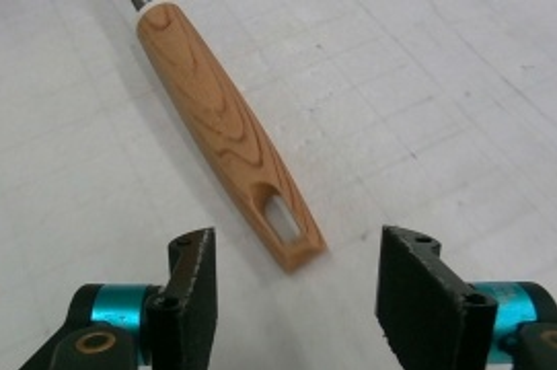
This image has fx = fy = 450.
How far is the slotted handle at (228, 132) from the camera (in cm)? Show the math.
Real span ~ 2.2 cm
Edge pixels: (202, 149), (256, 115)
Apparent span = sqrt((256 - 202)**2 + (149 - 115)**2) = 64 px
Depth = focal length * real span / apparent span = 450 * 2.2 / 64 = 15.5 cm
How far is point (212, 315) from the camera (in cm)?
10.4
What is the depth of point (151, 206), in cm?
16.2
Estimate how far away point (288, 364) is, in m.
0.136
